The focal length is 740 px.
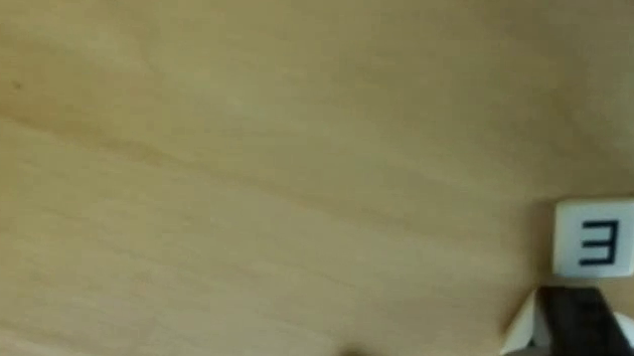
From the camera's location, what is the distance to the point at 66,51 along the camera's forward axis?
155mm

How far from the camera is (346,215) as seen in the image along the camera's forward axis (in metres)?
0.162

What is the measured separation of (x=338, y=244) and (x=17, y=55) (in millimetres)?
72

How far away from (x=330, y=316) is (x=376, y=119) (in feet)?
0.163

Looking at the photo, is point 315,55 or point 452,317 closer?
point 315,55

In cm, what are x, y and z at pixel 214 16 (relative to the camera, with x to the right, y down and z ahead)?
(-1.9, -3.0, 14.9)

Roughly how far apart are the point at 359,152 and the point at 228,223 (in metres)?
0.033

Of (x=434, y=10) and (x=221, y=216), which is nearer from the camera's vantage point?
(x=434, y=10)

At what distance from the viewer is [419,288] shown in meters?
0.168

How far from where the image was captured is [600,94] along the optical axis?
146mm

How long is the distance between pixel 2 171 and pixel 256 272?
55mm

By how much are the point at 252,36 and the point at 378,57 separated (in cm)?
2.5

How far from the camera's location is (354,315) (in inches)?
6.78

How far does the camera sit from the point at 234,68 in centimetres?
15.2

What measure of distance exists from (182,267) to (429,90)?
0.068m

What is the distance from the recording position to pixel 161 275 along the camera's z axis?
173mm

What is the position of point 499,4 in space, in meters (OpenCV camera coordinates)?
(0.035, -0.033, 0.141)

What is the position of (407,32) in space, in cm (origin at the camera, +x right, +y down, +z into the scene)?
(1.8, -2.8, 14.6)

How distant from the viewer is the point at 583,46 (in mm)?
143

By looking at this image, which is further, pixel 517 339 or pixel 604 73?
pixel 517 339

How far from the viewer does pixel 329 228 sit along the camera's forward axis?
0.538 feet
